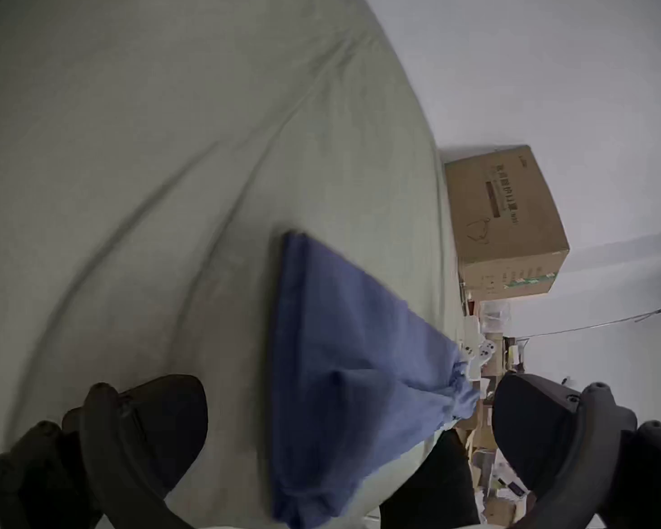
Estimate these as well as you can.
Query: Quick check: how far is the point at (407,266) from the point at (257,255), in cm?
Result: approximately 28.6 centimetres
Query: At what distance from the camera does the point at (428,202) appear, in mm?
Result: approximately 609 millimetres
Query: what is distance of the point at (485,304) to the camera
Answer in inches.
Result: approximately 58.3 inches
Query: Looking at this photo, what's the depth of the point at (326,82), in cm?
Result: approximately 25.3 centimetres
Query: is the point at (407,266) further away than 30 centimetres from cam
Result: yes
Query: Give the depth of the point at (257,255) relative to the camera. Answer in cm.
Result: approximately 14.9 centimetres
